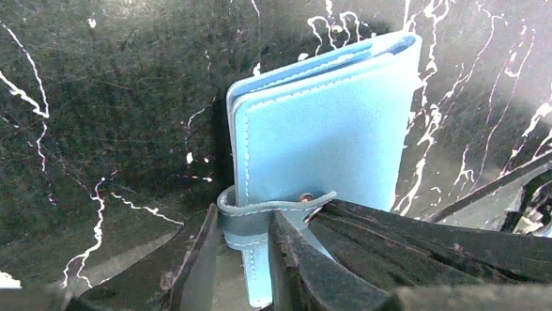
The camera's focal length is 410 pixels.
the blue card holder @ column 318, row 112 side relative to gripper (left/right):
Right
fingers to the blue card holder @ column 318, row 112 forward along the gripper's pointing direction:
1.5 centimeters
